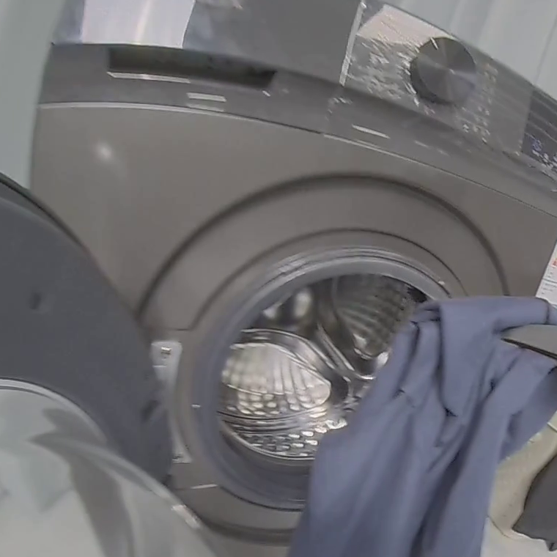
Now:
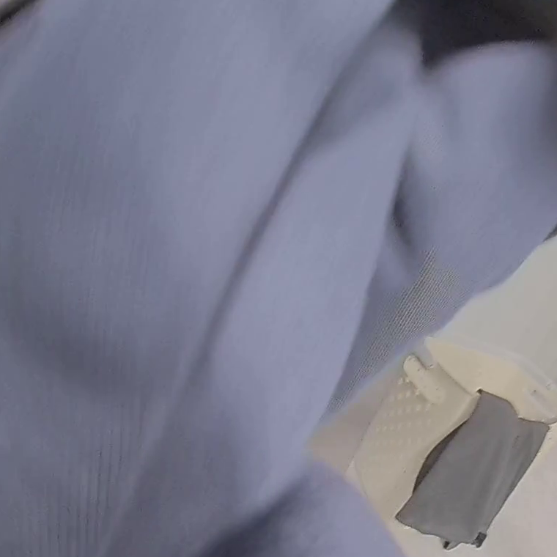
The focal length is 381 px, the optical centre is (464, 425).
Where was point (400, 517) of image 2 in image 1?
[515, 528]
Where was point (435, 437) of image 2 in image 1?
[536, 466]
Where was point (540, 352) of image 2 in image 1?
out of view
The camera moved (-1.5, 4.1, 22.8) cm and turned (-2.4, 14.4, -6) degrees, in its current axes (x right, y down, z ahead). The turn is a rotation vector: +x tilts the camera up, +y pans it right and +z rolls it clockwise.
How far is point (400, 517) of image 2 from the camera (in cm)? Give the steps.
Same point in image 1: (515, 528)
Lens distortion: small
With the camera's turn undone = (515, 528) rotated by (2.4, -14.4, 6) degrees = (409, 511)
Disparity in x = 409 - 400 = 9 px, too small to triangulate
Depth by eye: about 62.1 cm
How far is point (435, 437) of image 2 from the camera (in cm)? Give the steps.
Same point in image 1: (536, 466)
Lens distortion: small
With the camera's turn undone = (536, 466) rotated by (2.4, -14.4, 6) degrees = (436, 452)
Disparity in y = 452 - 437 = 15 px
Pixels from centre = 452 - 425 = 27 px
Depth = (focal length * move down - pixels from centre * move ahead) / disparity = (381 * 4.1 - 27 * 22.8) / 15 = (1562.1 - 615.6) / 15 = 946.5 / 15 = 63.1 cm
